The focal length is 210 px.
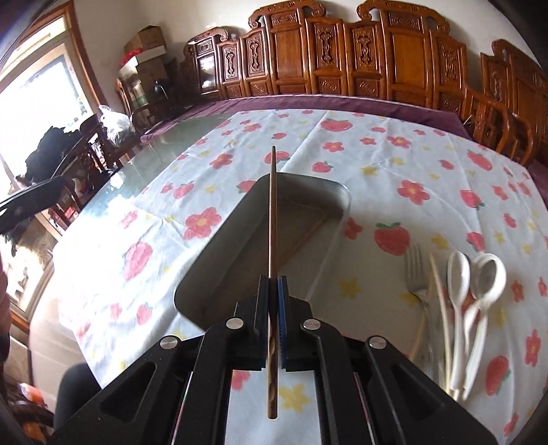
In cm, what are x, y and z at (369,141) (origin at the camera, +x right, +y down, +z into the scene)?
(20.6, -19.1, 38.7)

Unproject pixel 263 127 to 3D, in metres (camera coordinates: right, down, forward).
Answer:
(-0.025, -0.282, 0.524)

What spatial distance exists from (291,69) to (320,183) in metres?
1.195

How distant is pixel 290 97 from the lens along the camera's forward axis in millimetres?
1036

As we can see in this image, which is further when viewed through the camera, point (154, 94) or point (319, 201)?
point (154, 94)

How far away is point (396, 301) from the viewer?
18.6 cm

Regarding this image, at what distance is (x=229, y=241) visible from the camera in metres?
0.248

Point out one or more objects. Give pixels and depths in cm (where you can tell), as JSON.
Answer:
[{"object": "metal tray", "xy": [219, 246], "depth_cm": 23.5}, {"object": "brown chopstick", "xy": [272, 219]}, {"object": "fork", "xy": [420, 274], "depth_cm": 19.7}, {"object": "flower-and-strawberry tablecloth", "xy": [411, 164], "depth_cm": 31.6}, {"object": "pale chopstick", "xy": [442, 308], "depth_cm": 16.2}]

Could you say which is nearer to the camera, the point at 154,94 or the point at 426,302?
the point at 426,302

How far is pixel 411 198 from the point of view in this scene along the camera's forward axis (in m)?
0.268

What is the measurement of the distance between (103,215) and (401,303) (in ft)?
2.207

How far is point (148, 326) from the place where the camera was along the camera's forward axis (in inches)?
8.79

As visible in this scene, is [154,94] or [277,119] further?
[154,94]

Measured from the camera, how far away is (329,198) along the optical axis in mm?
256

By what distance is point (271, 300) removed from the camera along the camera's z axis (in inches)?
4.22

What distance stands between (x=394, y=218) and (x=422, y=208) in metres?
0.057

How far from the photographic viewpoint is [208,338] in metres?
0.069
